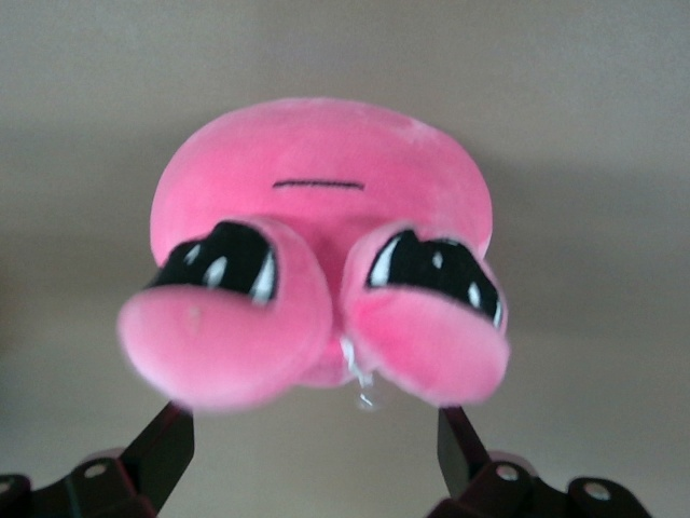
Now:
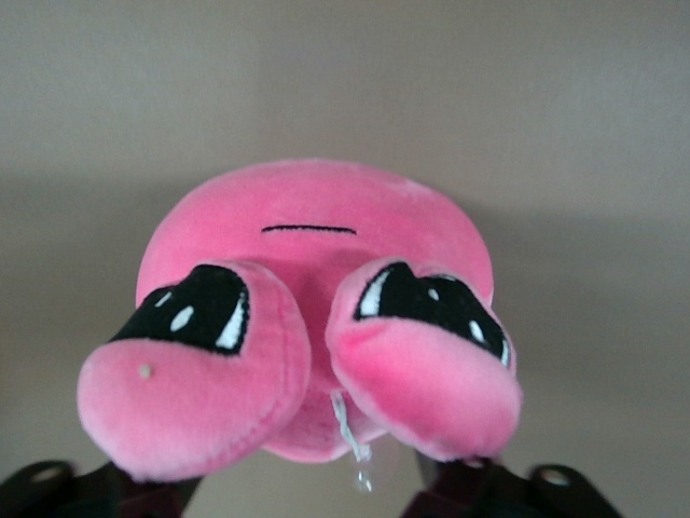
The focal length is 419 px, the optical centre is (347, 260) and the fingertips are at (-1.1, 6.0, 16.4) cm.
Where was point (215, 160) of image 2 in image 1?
[216, 95]
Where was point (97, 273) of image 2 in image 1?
[106, 216]
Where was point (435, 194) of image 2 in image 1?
[440, 137]
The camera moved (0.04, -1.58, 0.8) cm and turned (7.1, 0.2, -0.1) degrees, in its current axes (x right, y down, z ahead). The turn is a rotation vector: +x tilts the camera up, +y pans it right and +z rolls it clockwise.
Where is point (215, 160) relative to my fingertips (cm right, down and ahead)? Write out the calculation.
In image 1: (216, 95)
Lens distortion: small
With the camera's turn undone = (216, 95) rotated by (-7.1, -0.2, 0.1) degrees = (220, 152)
Parallax in y = 152 − 160 = -8 px, too small to triangulate
Estimated depth ≈ 27.8 cm
Right of the camera ≈ -8.9 cm
Down from the camera ≈ -6.7 cm
Offset = (right, down, depth) − fingertips = (-8.9, -6.7, 27.8) − (-1.1, 6.0, 16.4) = (-7.8, -12.7, 11.4) cm
If I closed now, would that point be between the fingertips? no
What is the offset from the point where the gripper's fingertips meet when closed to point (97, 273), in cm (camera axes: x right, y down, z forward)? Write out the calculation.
In image 1: (106, 216)
Lens distortion: small
With the camera's turn undone = (106, 216) rotated by (-7.1, -0.2, 0.1) degrees = (105, 268)
Parallax in x = 105 − 97 = 8 px, too small to triangulate
Estimated depth ≈ 30.3 cm
Right of the camera ≈ -18.3 cm
Down from the camera ≈ 0.9 cm
Offset = (right, down, depth) − fingertips = (-18.3, 0.9, 30.3) − (-1.1, 6.0, 16.4) = (-17.2, -5.1, 13.9) cm
If I closed now, would that point be between the fingertips? no
